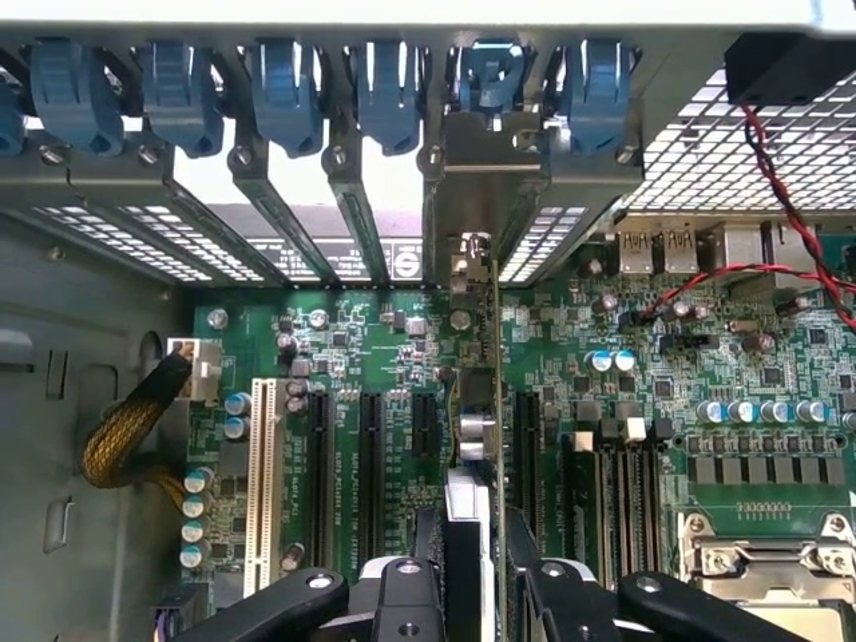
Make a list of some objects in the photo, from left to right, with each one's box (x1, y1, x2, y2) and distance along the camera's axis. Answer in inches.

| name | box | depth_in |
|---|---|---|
| blue plastic latch | [31, 39, 124, 156] | 3.9 |
| blue plastic latch | [143, 41, 223, 158] | 3.9 |
| cylindrical capacitor | [179, 540, 211, 570] | 7.8 |
| cylindrical capacitor | [182, 491, 213, 519] | 7.9 |
| cylindrical capacitor | [183, 467, 214, 494] | 8.0 |
| cylindrical capacitor | [223, 392, 251, 416] | 8.2 |
| cylindrical capacitor | [223, 416, 250, 440] | 8.1 |
| white PCI slot | [243, 379, 286, 598] | 8.0 |
| blue plastic latch | [249, 39, 324, 158] | 3.8 |
| black PCIe slot | [306, 392, 334, 567] | 8.3 |
| blue plastic latch | [354, 41, 420, 156] | 4.0 |
| black PCIe slot | [357, 393, 385, 567] | 8.3 |
| blue plastic latch | [459, 40, 526, 115] | 4.0 |
| black RAM slot | [512, 392, 542, 546] | 8.2 |
| blue plastic latch | [559, 40, 631, 155] | 3.9 |
| cylindrical capacitor | [584, 350, 613, 373] | 8.3 |
| cylindrical capacitor | [697, 401, 724, 424] | 8.3 |
| cylindrical capacitor | [760, 401, 788, 424] | 8.3 |
| cylindrical capacitor | [796, 400, 825, 423] | 8.2 |

